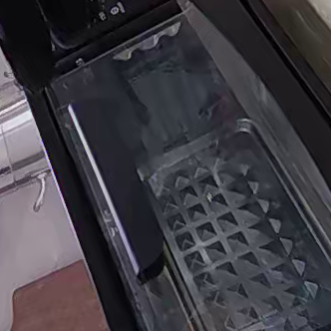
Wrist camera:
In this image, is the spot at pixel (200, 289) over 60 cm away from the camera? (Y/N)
N

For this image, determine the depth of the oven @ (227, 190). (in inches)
Roughly 13.3 in from the viewpoint.

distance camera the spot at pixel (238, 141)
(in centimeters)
The spot at pixel (238, 141) sits about 34.8 cm away.

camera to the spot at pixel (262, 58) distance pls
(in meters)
0.365 m.

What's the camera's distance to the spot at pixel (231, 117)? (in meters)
It's about 0.357 m away.

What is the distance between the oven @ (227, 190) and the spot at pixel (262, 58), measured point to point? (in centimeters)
That's roughly 9.2 cm.

